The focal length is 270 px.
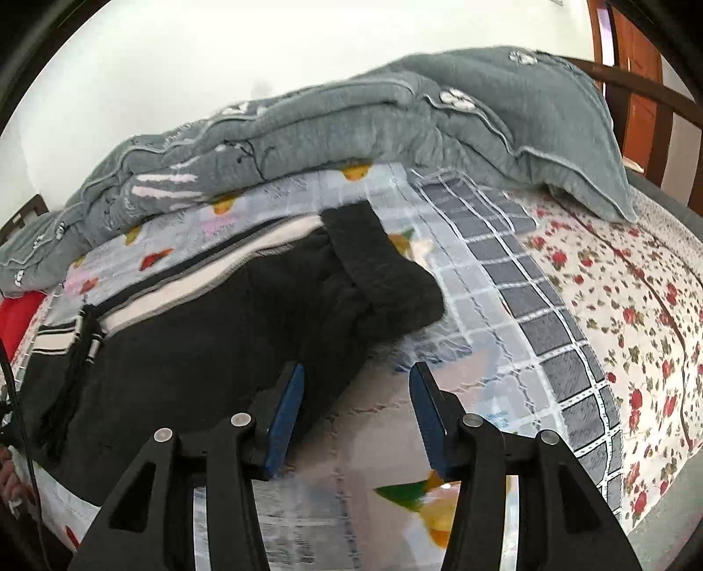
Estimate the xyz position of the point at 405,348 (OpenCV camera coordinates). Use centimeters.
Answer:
(3.4, 3.4, 18.5)

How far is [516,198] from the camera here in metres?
0.360

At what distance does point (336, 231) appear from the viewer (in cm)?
21.9

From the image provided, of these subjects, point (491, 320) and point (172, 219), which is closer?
point (491, 320)

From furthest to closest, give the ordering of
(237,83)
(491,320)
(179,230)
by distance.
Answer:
(237,83) > (179,230) > (491,320)

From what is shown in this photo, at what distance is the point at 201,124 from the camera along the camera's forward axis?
408 millimetres

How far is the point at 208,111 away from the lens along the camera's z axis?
534mm

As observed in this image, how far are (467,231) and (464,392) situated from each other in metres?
0.192

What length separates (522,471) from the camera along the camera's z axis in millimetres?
60

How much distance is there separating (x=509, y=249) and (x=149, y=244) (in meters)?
0.577

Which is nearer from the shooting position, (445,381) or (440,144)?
(445,381)

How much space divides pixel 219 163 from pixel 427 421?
476mm

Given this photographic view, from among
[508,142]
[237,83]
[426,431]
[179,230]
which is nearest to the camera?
[426,431]

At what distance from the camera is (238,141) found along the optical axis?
1.227 feet

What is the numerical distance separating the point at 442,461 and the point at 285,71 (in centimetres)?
79.9

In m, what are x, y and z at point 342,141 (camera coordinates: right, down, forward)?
(-0.023, -0.253, 0.381)

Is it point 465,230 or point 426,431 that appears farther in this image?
point 465,230

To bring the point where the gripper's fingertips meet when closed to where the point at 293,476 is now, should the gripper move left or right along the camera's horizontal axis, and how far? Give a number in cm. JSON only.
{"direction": "left", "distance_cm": 3.7}

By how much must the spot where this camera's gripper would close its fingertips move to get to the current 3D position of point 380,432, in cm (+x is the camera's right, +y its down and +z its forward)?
(1.3, 4.1, 1.5)

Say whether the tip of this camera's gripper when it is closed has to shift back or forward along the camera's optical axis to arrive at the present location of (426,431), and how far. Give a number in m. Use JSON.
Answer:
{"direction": "back", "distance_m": 0.043}

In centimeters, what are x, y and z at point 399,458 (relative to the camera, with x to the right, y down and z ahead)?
(2.4, 8.9, 13.2)

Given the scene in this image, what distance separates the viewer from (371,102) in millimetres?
342

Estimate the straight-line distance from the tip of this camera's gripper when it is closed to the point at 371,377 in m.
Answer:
0.045

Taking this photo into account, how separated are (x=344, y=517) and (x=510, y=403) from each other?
0.389 feet

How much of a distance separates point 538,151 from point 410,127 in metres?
0.205

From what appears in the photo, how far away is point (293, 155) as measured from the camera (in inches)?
15.34

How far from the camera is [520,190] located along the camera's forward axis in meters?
0.374
